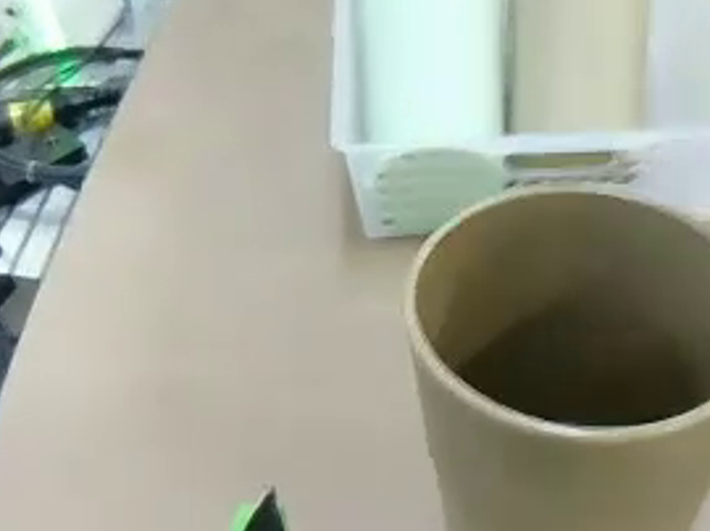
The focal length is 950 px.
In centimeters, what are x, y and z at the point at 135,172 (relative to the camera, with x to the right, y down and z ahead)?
(-13.0, -5.3, 55.2)

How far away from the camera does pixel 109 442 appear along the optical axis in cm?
40.1

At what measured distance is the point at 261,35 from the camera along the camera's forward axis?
2.186 feet

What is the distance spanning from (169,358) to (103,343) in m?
0.04

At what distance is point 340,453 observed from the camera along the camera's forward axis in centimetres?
38.7

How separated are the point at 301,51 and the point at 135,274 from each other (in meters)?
0.23

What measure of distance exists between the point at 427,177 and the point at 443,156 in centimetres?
1.7

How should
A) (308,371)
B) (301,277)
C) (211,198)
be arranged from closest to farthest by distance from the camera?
(308,371) → (301,277) → (211,198)

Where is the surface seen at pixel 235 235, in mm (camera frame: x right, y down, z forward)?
(-63, -15, 499)

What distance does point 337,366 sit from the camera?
42.4cm

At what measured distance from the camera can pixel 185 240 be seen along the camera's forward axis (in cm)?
50.1

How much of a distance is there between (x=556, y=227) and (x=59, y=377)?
26.9 cm

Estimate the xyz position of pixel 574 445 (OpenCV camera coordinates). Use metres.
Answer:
(0.044, 0.037, 0.189)

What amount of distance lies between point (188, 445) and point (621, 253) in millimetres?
218

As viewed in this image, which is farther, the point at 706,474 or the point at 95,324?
the point at 95,324

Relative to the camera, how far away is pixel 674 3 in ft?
1.78

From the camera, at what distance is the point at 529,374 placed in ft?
0.94

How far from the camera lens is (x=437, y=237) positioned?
23.7 centimetres

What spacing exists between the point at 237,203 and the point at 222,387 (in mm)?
132

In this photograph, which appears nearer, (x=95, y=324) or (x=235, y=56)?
(x=95, y=324)

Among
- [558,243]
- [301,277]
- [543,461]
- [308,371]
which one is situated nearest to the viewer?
[543,461]

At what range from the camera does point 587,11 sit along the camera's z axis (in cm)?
47.0

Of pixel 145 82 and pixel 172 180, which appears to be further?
pixel 145 82
